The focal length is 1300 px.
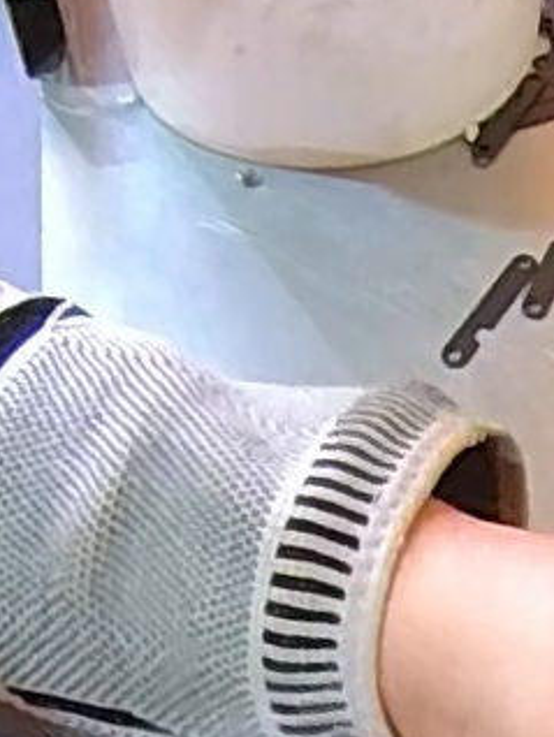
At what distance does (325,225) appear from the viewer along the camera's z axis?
1.446 feet

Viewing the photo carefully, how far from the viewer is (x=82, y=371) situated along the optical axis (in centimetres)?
30.9

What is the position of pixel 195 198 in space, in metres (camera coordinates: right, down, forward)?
(-0.028, -0.060, 0.455)

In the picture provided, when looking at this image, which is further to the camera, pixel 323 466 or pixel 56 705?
pixel 56 705

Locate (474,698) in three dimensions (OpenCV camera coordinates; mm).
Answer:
(36, 59, 242)

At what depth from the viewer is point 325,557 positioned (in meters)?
0.256

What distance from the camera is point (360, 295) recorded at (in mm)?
422

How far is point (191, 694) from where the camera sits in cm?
27.6

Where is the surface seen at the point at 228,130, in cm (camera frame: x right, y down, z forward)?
(-1.7, -8.4, 45.7)

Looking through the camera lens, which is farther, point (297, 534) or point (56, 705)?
point (56, 705)

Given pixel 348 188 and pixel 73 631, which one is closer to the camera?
pixel 73 631

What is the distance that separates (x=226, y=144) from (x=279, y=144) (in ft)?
0.067

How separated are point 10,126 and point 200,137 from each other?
142.7cm

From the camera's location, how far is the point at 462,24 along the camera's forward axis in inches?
16.72

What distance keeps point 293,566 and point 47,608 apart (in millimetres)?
60

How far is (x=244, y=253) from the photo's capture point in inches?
17.25

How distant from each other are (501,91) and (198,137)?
11.2cm

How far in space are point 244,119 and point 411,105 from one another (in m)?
0.058

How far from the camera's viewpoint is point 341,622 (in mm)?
253

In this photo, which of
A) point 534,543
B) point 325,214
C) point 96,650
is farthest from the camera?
point 325,214

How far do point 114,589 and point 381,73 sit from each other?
0.717ft

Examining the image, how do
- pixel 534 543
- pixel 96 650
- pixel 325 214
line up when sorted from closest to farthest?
1. pixel 534 543
2. pixel 96 650
3. pixel 325 214

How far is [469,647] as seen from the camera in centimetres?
24.2
